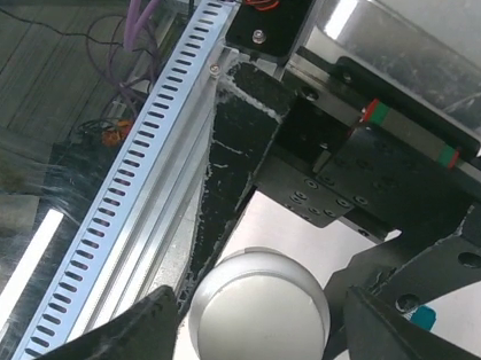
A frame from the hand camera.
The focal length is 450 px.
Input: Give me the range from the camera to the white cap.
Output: 13.4 centimeters
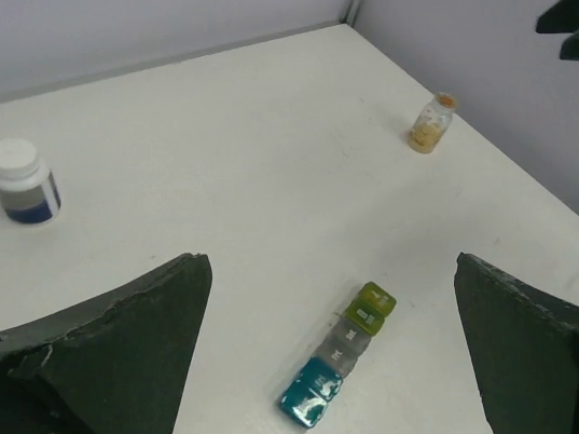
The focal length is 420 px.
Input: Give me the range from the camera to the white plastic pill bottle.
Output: 38.9 centimeters
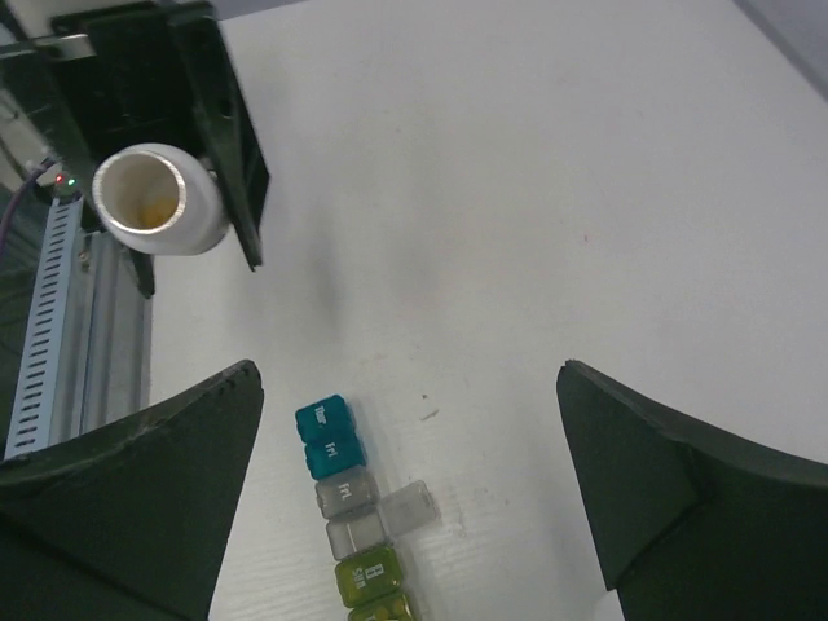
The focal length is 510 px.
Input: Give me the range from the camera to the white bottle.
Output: 22.0 centimeters
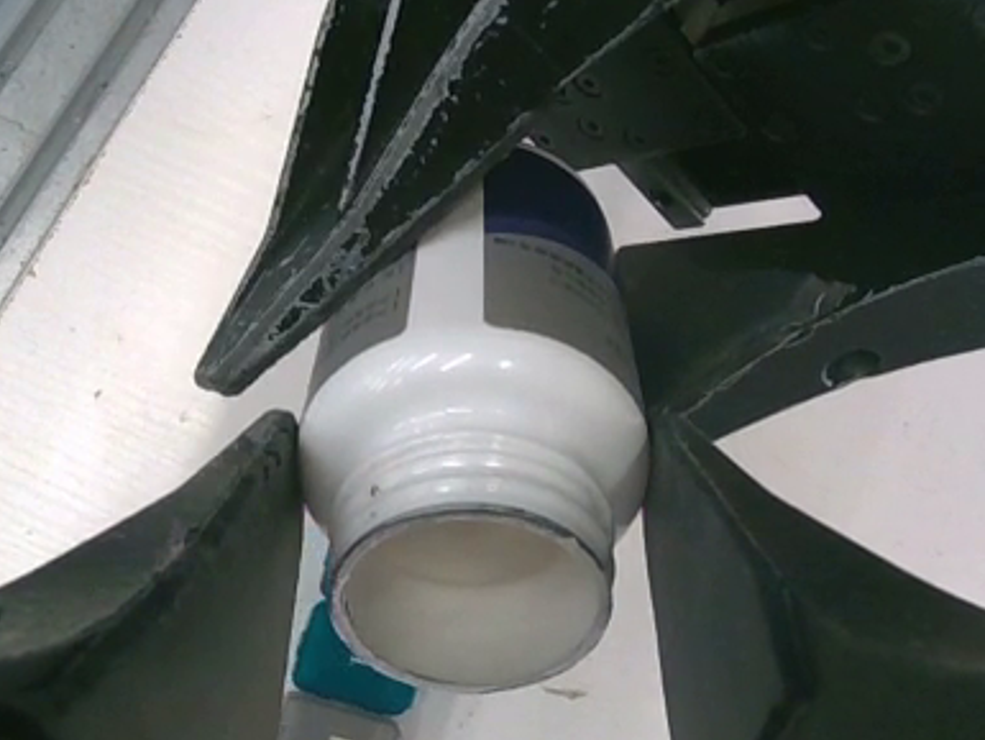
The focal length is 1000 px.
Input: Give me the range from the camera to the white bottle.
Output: 12.3 centimeters
